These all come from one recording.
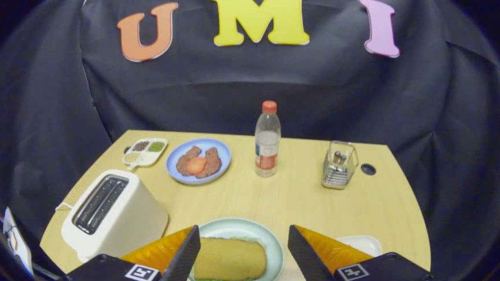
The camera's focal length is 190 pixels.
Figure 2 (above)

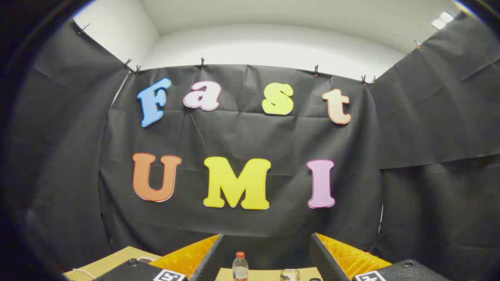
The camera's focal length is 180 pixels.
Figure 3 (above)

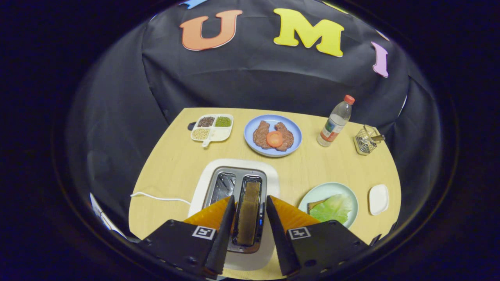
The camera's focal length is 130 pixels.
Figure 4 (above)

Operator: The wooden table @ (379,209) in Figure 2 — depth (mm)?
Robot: approx. 376 millimetres
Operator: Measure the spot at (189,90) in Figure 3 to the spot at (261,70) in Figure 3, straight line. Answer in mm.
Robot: approx. 521 millimetres
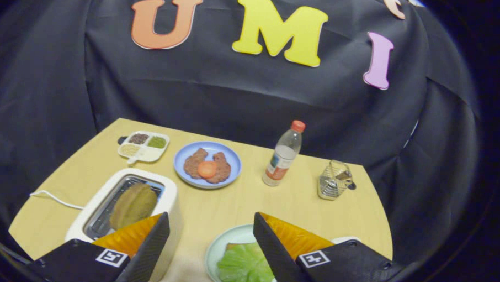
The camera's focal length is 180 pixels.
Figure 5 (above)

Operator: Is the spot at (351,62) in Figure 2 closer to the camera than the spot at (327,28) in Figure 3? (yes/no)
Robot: yes
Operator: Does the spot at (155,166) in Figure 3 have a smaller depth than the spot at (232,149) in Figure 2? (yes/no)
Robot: no
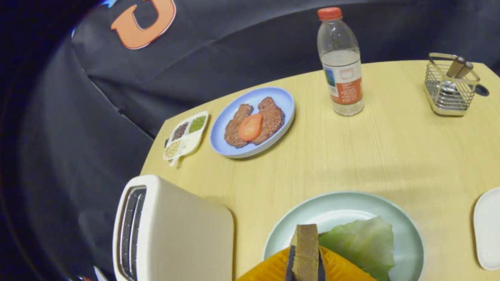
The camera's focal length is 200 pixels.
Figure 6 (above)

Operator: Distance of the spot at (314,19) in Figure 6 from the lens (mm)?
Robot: approx. 454 millimetres
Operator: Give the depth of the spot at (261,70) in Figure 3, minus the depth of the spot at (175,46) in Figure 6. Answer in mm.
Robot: 603 millimetres
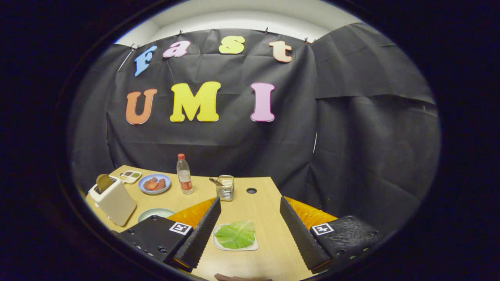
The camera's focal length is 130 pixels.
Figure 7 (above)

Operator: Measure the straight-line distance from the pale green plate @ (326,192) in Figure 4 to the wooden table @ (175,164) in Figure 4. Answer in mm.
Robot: approx. 492 millimetres
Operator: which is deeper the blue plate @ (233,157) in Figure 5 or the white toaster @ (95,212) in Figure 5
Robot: the blue plate
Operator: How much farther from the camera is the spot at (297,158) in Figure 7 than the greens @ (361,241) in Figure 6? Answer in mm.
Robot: 729 millimetres
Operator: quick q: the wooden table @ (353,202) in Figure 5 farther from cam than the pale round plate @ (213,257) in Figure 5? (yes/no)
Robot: yes
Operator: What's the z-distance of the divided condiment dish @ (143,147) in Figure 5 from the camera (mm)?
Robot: approx. 511 millimetres
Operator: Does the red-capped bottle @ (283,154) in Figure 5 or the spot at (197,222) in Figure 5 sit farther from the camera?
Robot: the red-capped bottle @ (283,154) in Figure 5
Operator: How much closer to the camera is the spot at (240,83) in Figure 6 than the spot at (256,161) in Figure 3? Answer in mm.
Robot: 285 millimetres
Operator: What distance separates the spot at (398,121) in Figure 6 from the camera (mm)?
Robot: approx. 273 millimetres
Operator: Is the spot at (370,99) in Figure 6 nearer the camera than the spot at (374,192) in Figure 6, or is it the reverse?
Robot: the spot at (374,192) in Figure 6
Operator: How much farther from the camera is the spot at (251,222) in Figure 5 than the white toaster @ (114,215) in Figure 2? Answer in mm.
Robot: 193 millimetres
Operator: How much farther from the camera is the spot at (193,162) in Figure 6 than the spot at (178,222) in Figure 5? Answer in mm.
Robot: 192 millimetres
